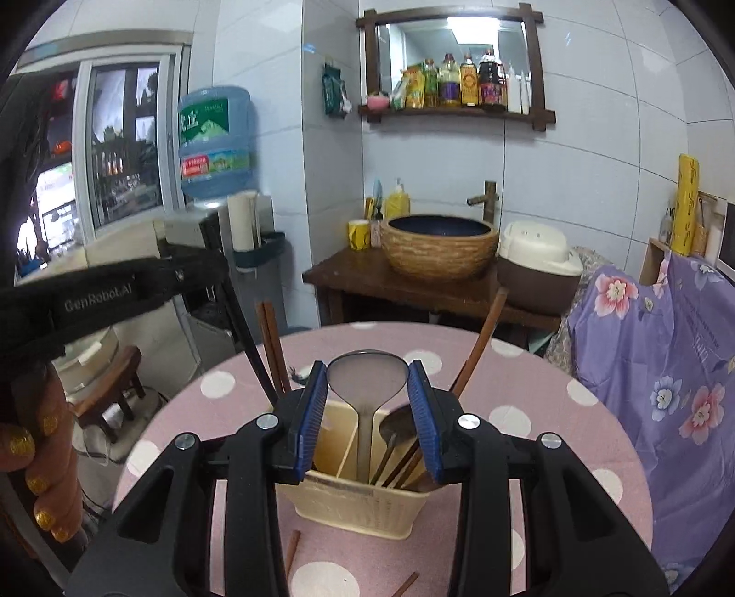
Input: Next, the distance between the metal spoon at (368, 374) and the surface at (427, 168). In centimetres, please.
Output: 109.3 centimetres
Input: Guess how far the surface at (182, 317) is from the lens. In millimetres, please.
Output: 996 millimetres
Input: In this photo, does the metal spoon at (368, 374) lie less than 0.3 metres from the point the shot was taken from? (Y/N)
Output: Y
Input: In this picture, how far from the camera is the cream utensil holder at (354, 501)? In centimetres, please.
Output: 17.8 centimetres
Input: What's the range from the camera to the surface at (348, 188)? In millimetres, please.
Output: 1080 millimetres
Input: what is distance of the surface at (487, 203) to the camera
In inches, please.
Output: 36.2 inches
